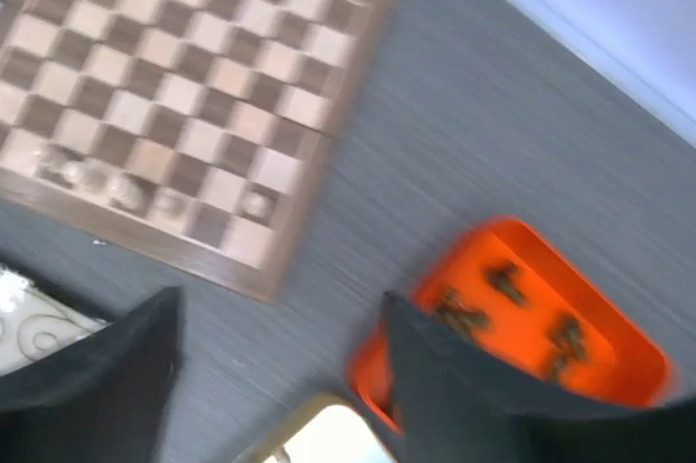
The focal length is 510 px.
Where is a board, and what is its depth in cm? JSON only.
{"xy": [156, 96], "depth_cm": 40.3}
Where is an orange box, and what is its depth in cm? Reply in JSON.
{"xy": [625, 370], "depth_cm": 43.0}
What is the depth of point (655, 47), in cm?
45.6
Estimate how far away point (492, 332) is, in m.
0.430
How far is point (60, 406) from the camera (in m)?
0.073
